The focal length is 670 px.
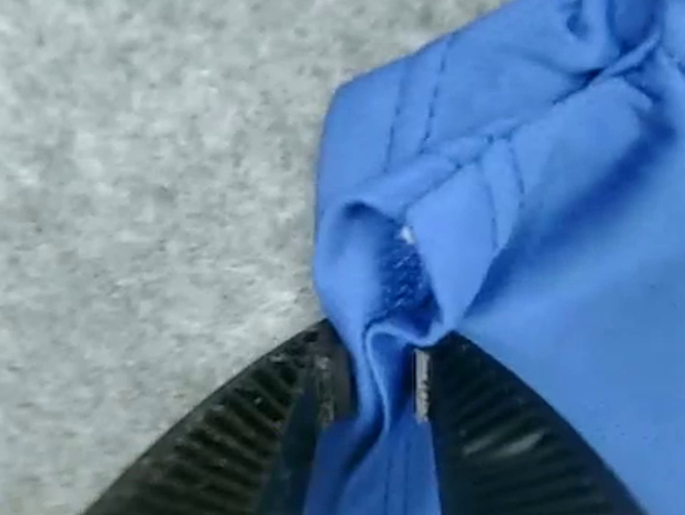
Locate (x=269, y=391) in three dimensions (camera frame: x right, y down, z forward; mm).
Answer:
(-12, 21, 109)

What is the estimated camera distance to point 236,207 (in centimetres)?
11.3

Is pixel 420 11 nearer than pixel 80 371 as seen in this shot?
Yes

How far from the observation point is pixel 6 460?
0.140m

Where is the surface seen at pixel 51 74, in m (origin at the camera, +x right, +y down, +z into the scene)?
(-0.044, -0.028, 0.105)

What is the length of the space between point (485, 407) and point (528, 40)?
0.055 meters

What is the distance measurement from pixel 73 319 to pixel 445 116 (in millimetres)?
75

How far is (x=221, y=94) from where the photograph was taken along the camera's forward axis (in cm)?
10.5

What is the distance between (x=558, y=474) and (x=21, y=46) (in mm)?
98

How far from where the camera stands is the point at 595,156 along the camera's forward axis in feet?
0.336

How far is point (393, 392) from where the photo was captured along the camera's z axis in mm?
117

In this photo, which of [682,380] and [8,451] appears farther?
[8,451]

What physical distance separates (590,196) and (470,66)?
0.029 meters

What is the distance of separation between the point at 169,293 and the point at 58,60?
0.137 feet

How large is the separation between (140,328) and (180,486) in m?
0.040

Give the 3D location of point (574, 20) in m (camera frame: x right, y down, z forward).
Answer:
(0.033, -0.034, 0.094)

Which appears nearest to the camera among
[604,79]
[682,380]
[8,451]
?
[604,79]

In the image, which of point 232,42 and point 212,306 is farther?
point 212,306

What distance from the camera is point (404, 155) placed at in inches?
4.00

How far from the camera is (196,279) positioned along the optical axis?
11.9 centimetres

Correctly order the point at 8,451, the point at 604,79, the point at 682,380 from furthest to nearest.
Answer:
the point at 8,451, the point at 682,380, the point at 604,79

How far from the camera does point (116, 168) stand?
11.1 cm

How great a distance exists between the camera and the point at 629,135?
10.1 cm
